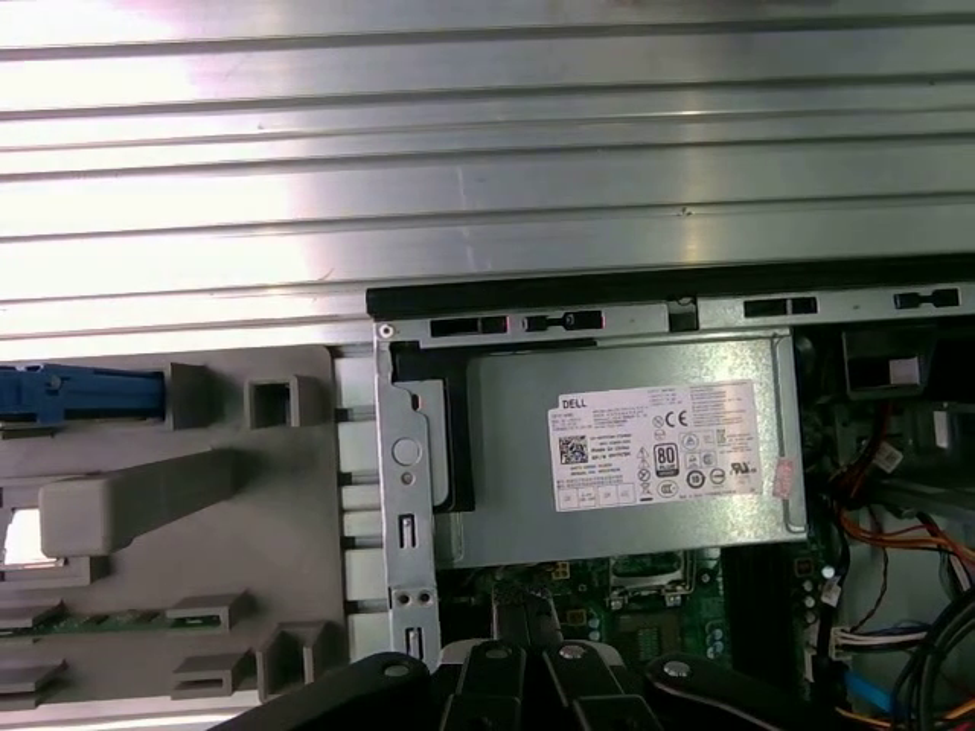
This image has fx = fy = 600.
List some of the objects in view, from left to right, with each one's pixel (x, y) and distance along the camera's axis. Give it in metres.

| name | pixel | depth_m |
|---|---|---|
| blue plastic part | [41, 395] | 0.235 |
| green circuit board | [63, 623] | 0.345 |
| gray plastic part | [101, 515] | 0.227 |
| gray plastic part | [217, 675] | 0.338 |
| gray plastic part | [229, 609] | 0.340 |
| gray plastic part | [273, 549] | 0.364 |
| gray plastic part | [296, 655] | 0.348 |
| gray plastic part | [297, 401] | 0.329 |
| green circuit board | [648, 606] | 0.356 |
| blue plastic part | [856, 686] | 0.330 |

